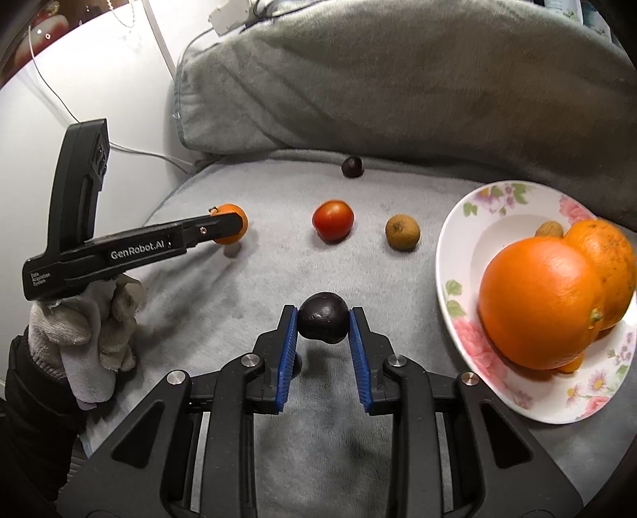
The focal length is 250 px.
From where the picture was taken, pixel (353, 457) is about 0.094 meters away.
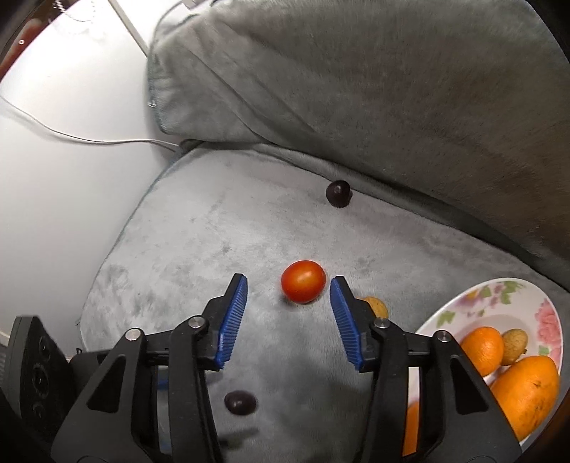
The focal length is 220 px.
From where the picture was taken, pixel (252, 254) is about 0.205 meters away.
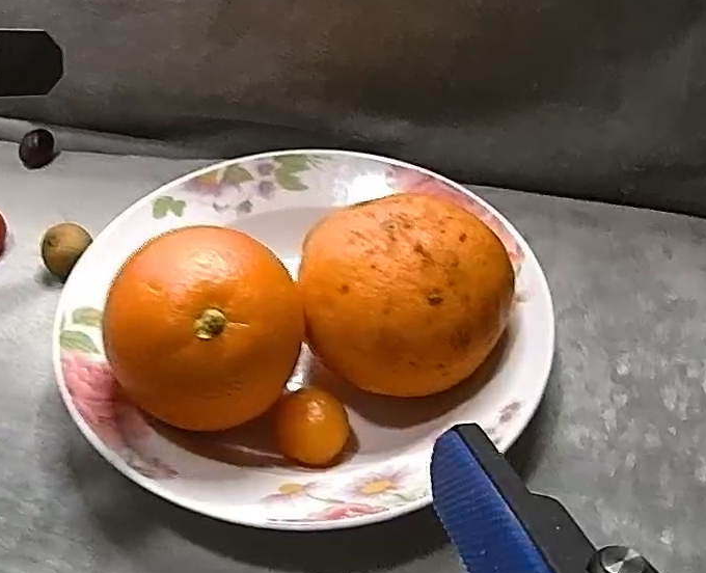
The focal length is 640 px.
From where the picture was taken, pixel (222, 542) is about 0.187 meters away.
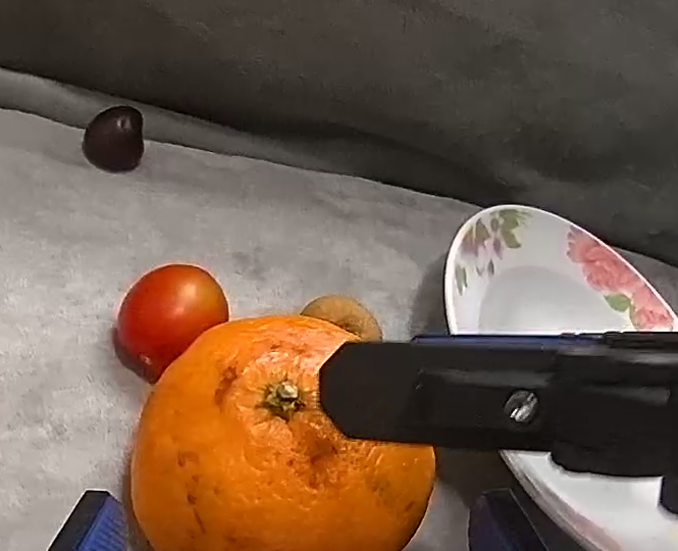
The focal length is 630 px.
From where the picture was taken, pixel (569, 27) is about 0.244 meters away.
